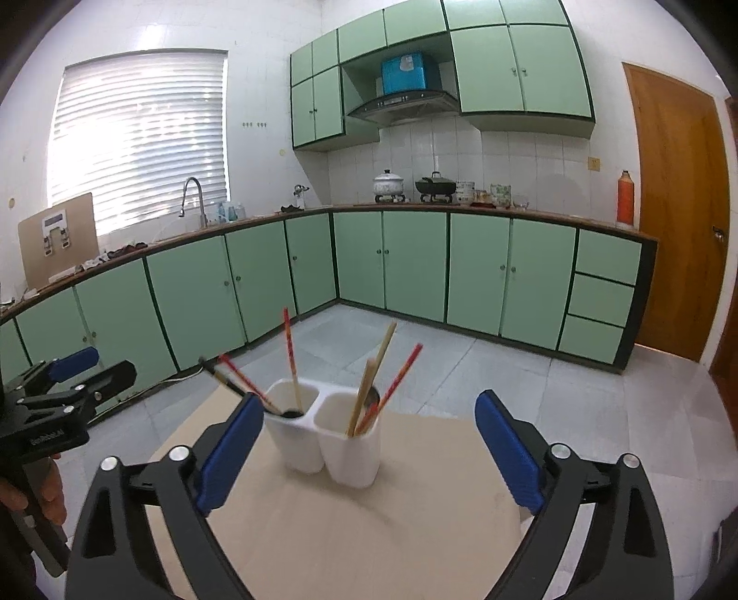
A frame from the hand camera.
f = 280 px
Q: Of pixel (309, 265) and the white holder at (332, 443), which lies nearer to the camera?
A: white holder at (332, 443)
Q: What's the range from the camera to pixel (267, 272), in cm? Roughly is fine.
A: 171
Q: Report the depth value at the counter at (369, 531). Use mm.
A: 271
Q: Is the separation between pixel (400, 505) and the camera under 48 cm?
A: Yes
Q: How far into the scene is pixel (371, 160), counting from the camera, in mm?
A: 2264
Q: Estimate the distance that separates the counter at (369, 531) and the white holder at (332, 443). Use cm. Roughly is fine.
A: 13
